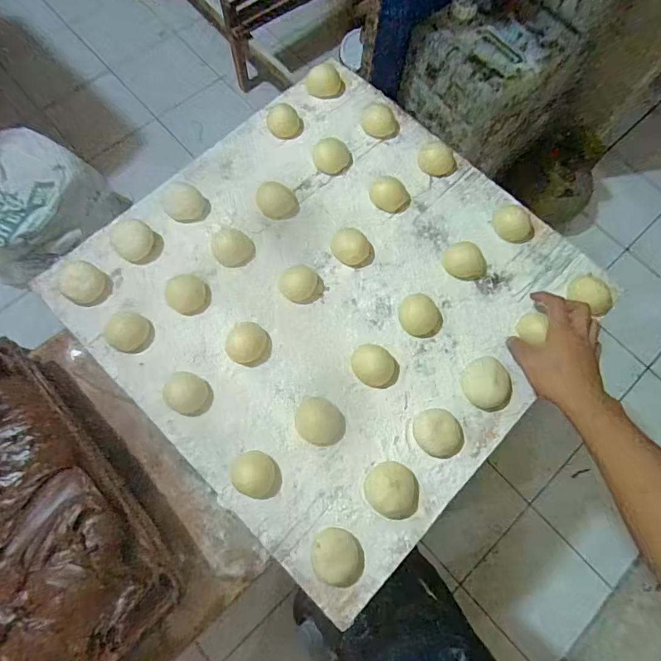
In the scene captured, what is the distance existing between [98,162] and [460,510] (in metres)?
1.741

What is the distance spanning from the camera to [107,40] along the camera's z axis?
2.034 metres

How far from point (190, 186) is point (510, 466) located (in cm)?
118.6

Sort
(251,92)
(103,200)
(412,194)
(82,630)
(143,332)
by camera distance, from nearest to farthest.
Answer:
(82,630) → (143,332) → (412,194) → (103,200) → (251,92)

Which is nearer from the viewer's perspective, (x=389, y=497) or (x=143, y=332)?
(x=389, y=497)

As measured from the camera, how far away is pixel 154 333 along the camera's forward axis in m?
0.583

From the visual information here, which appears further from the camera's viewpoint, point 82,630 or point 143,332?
point 143,332

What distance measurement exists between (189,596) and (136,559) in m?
0.073

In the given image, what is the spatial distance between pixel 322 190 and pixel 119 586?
559 mm

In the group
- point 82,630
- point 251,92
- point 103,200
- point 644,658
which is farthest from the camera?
point 251,92

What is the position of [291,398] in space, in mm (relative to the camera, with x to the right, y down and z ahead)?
(-49, 86, 561)

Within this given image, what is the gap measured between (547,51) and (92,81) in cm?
181.6

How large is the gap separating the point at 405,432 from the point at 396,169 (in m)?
0.394

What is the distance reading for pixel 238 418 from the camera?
553 millimetres

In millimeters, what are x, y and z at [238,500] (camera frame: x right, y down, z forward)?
(-109, 201, 527)

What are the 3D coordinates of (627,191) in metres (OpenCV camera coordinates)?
(1.207, -0.563, 1.812)

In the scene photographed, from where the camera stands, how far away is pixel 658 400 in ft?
4.815

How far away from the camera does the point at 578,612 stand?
3.900ft

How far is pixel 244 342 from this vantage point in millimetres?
571

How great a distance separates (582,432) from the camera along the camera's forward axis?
17.63 inches

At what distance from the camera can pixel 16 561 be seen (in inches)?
18.17

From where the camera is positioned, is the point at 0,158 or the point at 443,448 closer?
the point at 443,448

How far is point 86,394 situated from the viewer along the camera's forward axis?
1.869ft
